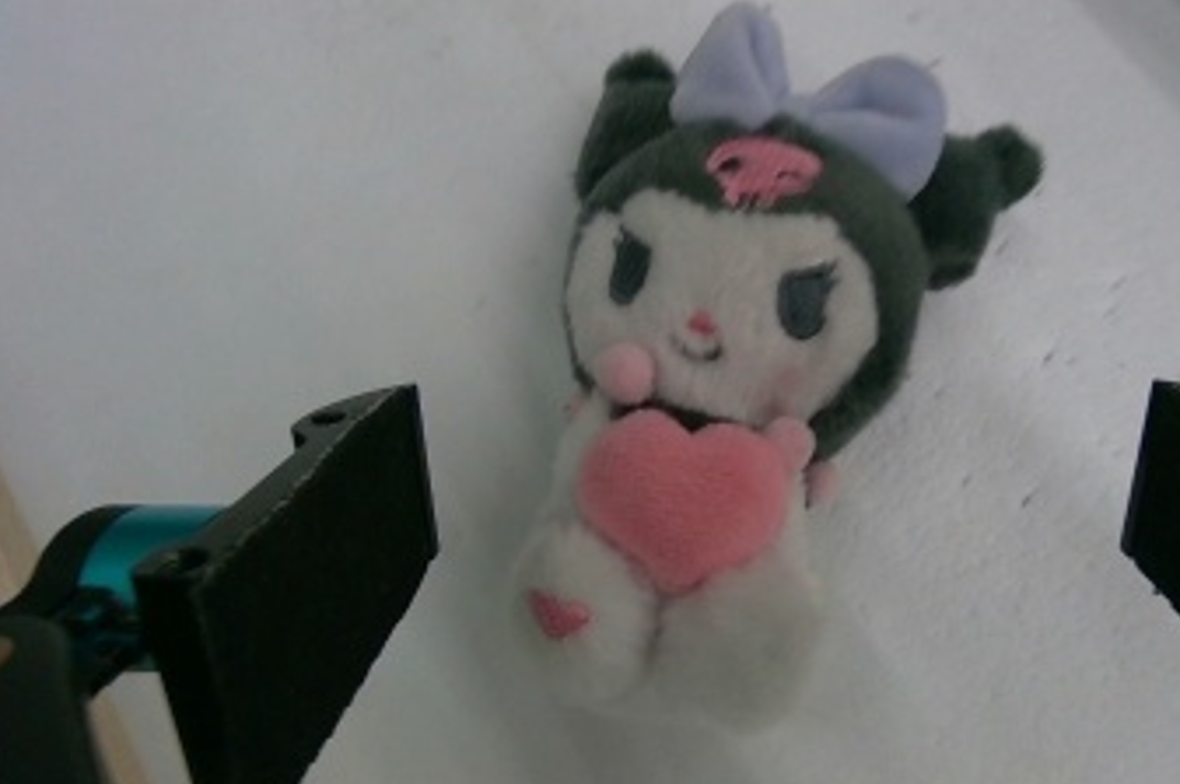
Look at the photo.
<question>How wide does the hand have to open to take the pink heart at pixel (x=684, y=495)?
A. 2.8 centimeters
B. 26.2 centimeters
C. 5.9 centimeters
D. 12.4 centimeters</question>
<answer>A</answer>
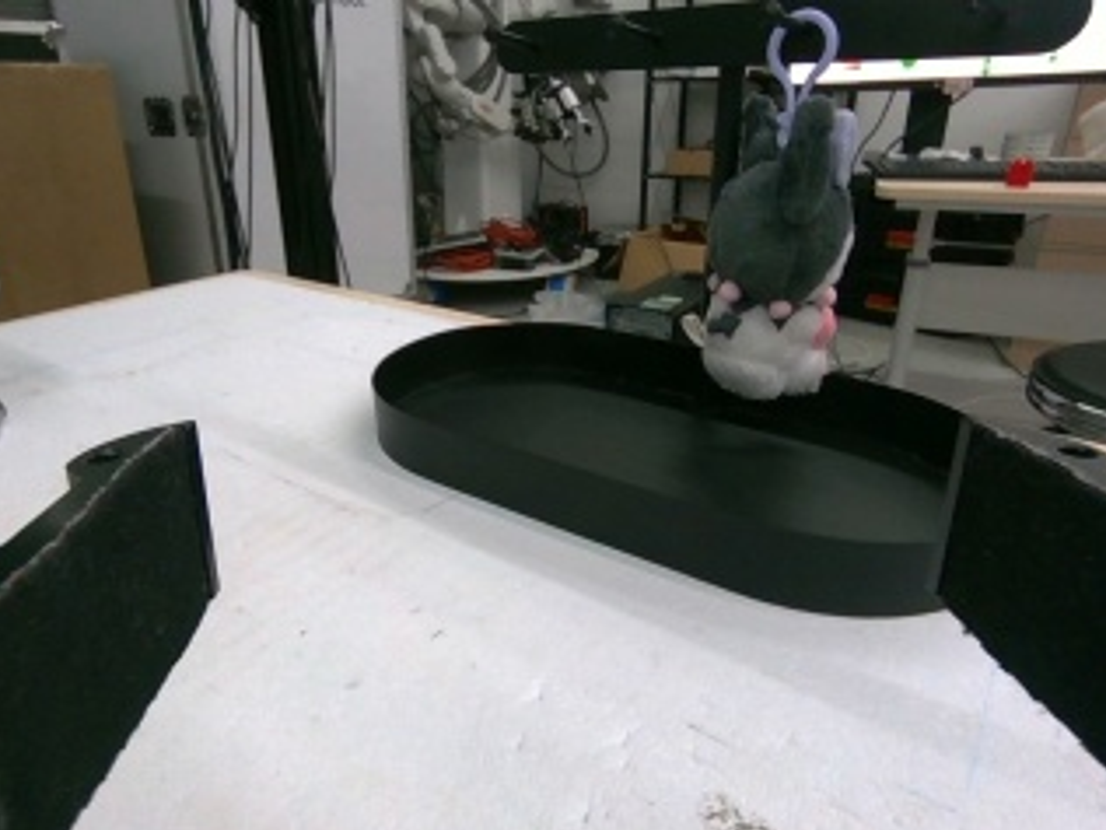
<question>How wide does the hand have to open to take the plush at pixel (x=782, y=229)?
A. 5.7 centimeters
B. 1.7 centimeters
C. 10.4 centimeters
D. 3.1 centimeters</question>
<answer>A</answer>
